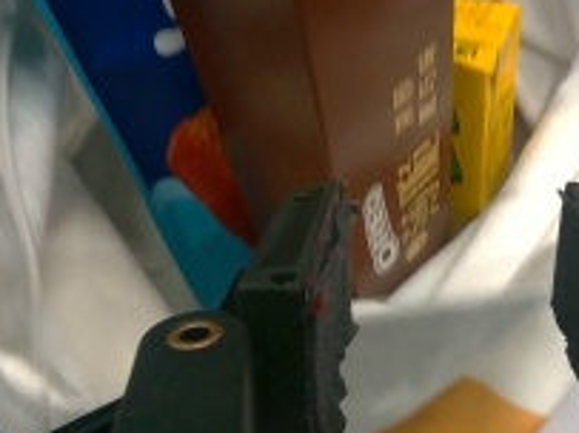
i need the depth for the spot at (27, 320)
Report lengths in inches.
approximately 6.7 in
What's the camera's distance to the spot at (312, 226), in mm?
approximately 91 mm
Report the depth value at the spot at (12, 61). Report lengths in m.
approximately 0.186 m
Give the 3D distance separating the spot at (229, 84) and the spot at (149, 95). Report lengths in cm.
approximately 2.8 cm
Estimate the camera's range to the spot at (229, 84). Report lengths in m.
approximately 0.177 m
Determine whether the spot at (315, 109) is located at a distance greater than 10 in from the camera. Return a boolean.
false
